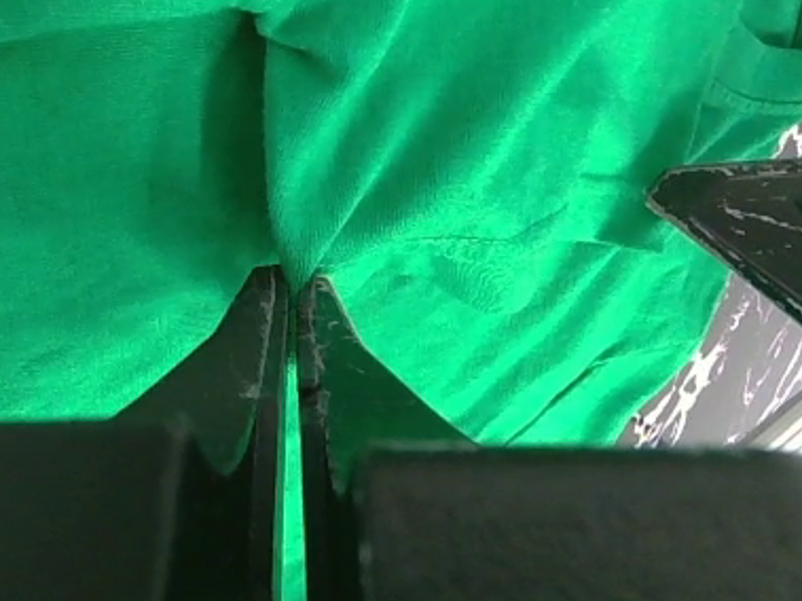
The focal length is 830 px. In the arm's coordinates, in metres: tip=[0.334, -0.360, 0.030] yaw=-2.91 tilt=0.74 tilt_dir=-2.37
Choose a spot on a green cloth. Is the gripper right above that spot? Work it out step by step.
Green cloth: at (60, 1)
Spot straight below the gripper: (248, 257)
Gap right in the picture ≈ -0.032 m
Gap up in the picture ≈ 0.056 m
Picture right, in the arm's axes = (cos(yaw), sin(yaw)) = (cos(-2.91), sin(-2.91)) = (-0.973, -0.230)
Picture up, in the arm's axes = (-sin(yaw), cos(yaw)) = (0.230, -0.973)
Move = gap right × picture right + gap up × picture up = -0.032 × (-0.973, -0.230) + 0.056 × (0.230, -0.973) = (0.044, -0.047) m
New position = tip + move = (0.334, -0.360) + (0.044, -0.047) = (0.378, -0.407) m
Length of the move = √(0.044² + (-0.047)²) = 0.064 m
Lined up (within 0.02 m)? 0.064 ≥ 0.02, so no
